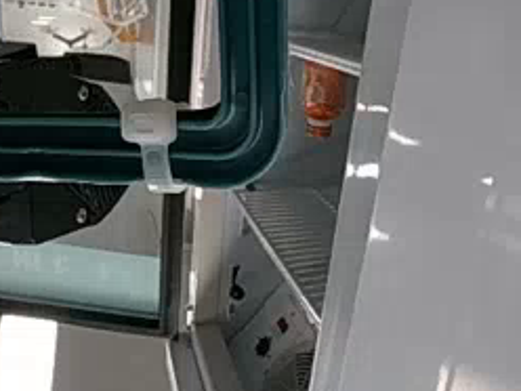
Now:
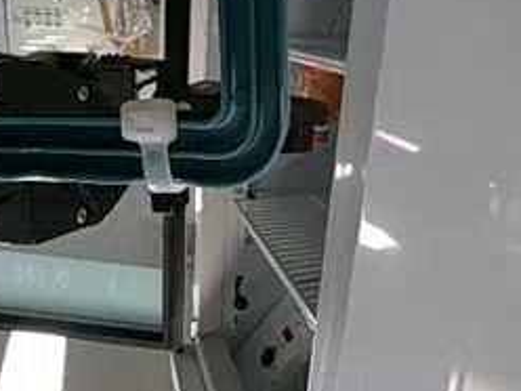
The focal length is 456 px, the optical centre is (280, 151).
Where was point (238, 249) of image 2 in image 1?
[236, 239]
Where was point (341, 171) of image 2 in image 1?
[352, 172]
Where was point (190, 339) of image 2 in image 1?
[185, 327]
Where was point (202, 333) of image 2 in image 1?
[198, 321]
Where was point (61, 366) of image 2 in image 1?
[53, 353]
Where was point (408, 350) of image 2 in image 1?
[410, 348]
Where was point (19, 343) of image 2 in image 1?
[10, 328]
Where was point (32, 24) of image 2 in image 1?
[25, 4]
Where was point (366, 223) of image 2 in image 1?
[375, 226]
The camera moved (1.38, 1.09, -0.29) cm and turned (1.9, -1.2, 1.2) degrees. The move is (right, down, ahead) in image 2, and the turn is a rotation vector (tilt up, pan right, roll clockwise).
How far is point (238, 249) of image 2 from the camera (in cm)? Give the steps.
In image 1: (236, 239)
Lens distortion: small
With the camera's turn undone = (236, 239) rotated by (-1.9, 1.2, -1.2) degrees = (247, 255)
Parallax in x = 247 - 238 = 9 px, too small to triangulate
Depth by eye ~ 81.6 cm
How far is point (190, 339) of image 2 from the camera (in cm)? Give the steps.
In image 1: (185, 327)
Lens distortion: small
With the camera's turn undone = (185, 327) rotated by (-1.9, 1.2, -1.2) degrees = (198, 346)
Parallax in x = 198 - 190 = 8 px, too small to triangulate
Depth by eye ~ 86.3 cm
